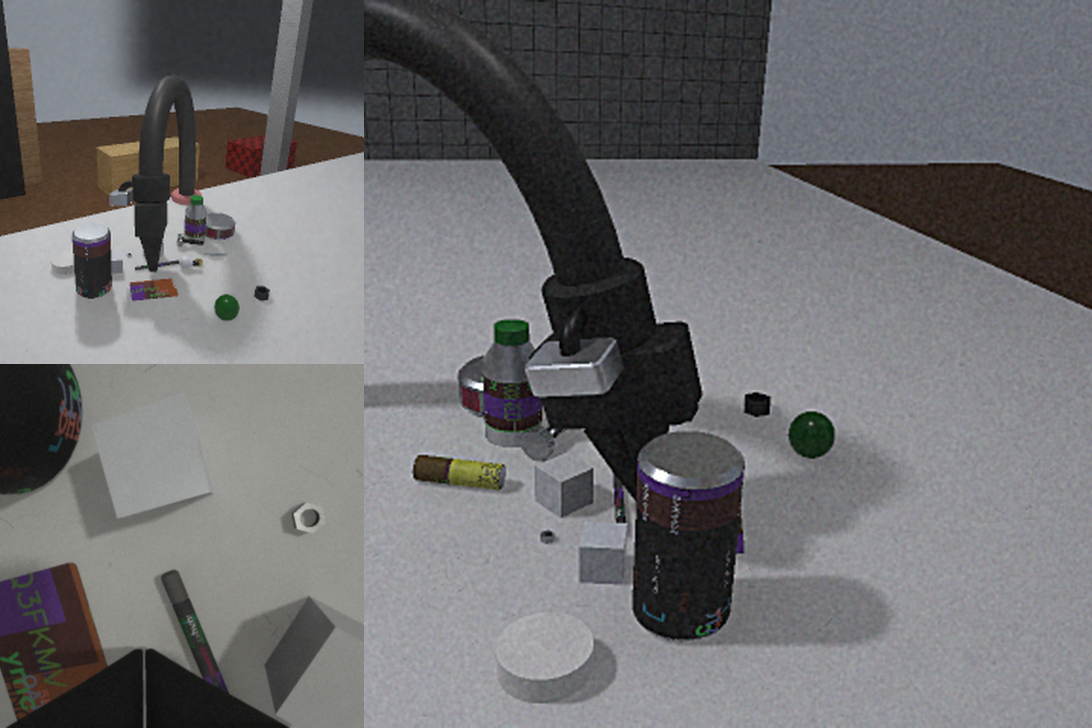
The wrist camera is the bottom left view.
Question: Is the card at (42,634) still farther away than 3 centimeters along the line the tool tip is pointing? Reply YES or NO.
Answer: NO

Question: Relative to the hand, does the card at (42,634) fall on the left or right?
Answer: left

